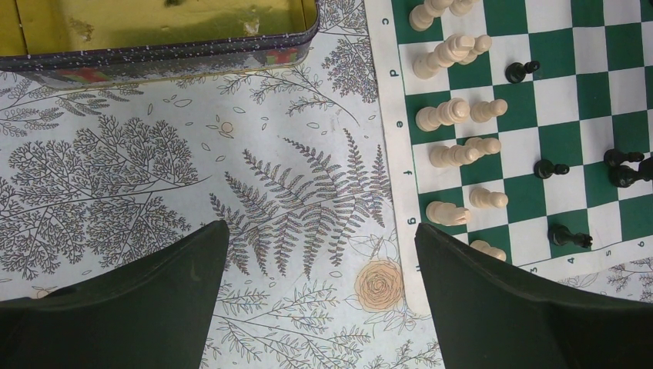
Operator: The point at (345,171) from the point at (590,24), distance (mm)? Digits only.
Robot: 239
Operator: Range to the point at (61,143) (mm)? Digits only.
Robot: 205
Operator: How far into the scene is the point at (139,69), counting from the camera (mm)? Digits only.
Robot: 187
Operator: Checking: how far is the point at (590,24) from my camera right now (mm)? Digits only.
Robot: 268
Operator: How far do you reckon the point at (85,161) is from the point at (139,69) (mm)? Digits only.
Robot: 72
